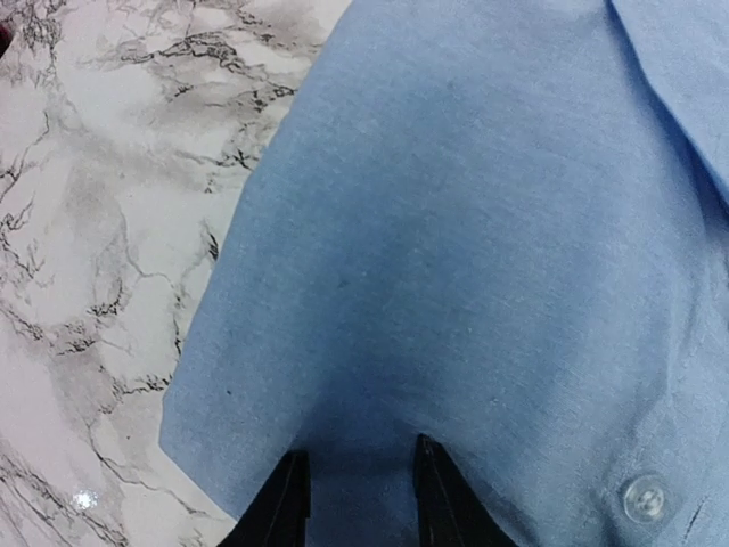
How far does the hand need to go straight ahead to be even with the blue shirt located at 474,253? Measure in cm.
2.3

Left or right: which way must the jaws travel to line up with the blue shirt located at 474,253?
right

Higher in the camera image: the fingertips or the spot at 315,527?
the fingertips

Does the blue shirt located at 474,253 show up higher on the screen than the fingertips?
yes

